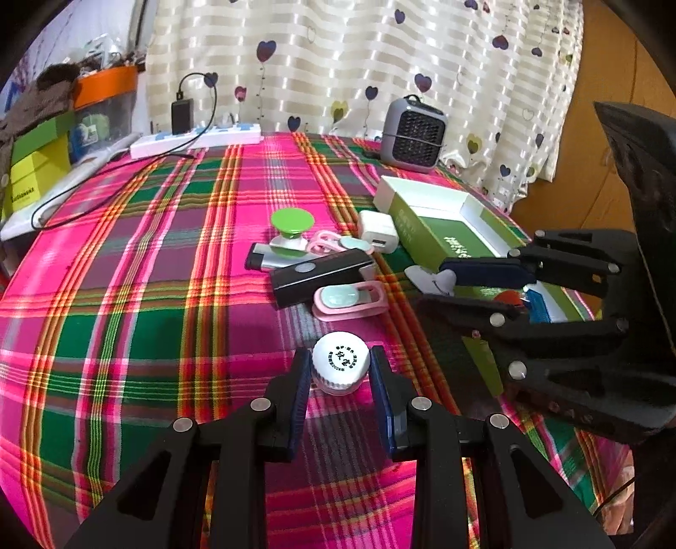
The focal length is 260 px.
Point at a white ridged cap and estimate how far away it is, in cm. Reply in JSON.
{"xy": [341, 359], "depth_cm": 11.3}
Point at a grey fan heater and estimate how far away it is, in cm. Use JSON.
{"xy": [414, 128], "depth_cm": 37.3}
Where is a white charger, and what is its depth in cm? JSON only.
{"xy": [376, 229], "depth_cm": 22.0}
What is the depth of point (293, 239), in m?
0.195
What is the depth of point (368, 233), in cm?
21.7
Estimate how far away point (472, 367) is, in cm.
16.0
